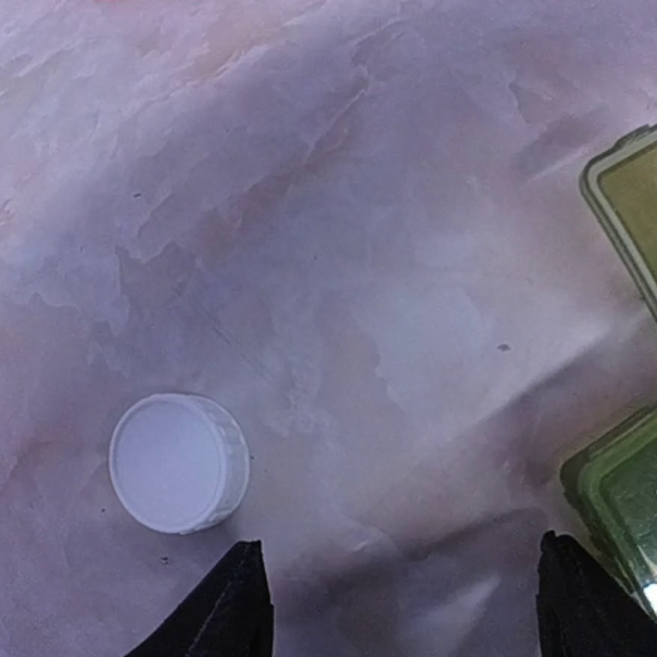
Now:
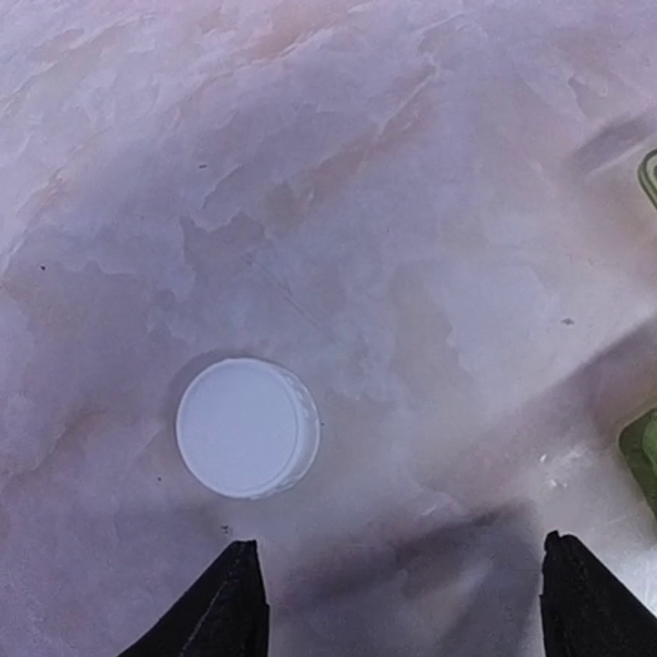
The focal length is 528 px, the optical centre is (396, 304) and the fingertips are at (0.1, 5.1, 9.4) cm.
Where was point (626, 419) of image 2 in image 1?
[568, 450]
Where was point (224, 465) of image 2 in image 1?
[154, 500]
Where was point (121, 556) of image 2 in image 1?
[72, 584]
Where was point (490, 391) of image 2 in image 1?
[421, 423]
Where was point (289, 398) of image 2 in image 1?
[211, 434]
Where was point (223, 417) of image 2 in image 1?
[151, 453]
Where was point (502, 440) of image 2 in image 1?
[434, 473]
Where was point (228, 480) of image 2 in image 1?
[159, 515]
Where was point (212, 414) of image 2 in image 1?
[140, 450]
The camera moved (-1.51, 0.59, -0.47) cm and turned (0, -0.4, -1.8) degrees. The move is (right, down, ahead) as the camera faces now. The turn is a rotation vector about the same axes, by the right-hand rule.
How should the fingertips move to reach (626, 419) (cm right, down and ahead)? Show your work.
In image 1: (568, 450)
Lens distortion: too large to triangulate
Depth by eye ≈ 10.6 cm
Right of the camera ≈ 5.0 cm
Down from the camera ≈ 2.5 cm
From the fingertips = (right, down, depth) − fingertips = (5.0, 2.5, 10.6) − (0.1, 5.1, 9.4) = (4.9, -2.6, 1.2) cm
Between the fingers? no
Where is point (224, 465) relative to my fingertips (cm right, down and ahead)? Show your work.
In image 1: (154, 500)
Lens distortion: too large to triangulate
Depth by eye ≈ 10.0 cm
Right of the camera ≈ -3.5 cm
Down from the camera ≈ 3.3 cm
From the fingertips = (right, down, depth) − fingertips = (-3.5, 3.3, 10.0) − (0.1, 5.1, 9.4) = (-3.6, -1.8, 0.6) cm
Between the fingers? maybe
